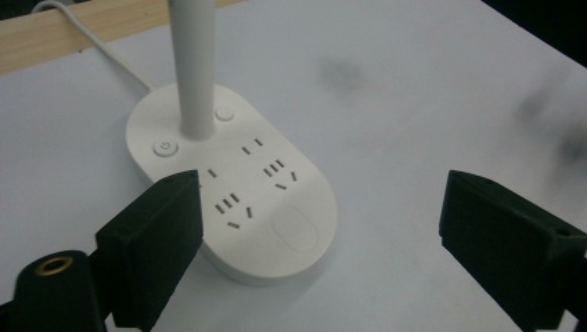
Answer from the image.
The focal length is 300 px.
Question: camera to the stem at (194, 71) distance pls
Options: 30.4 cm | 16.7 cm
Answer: 16.7 cm

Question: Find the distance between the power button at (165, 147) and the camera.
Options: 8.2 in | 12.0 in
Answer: 8.2 in

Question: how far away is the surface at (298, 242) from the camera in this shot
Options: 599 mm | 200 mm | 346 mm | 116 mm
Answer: 200 mm

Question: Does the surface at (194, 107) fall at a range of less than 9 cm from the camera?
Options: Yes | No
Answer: No

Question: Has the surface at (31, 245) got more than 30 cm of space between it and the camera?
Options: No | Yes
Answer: No

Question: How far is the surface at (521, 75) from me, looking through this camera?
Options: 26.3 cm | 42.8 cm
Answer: 42.8 cm

